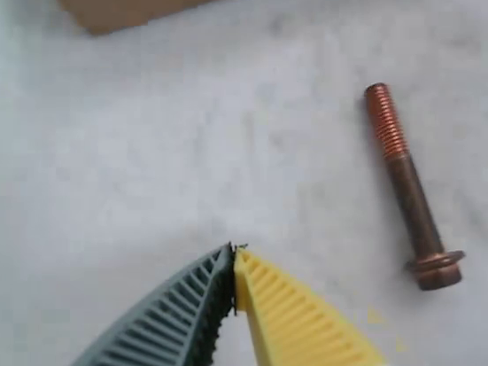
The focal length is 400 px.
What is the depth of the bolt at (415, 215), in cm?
14.6
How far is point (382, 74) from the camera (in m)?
0.161
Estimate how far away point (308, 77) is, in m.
0.161
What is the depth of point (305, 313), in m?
0.098
